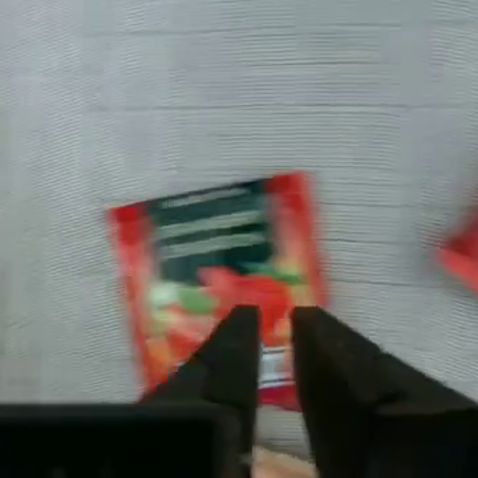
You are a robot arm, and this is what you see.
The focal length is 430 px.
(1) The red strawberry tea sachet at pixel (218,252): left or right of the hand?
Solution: Hmm, left.
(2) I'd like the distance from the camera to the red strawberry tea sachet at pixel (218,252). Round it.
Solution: Approximately 6 inches.
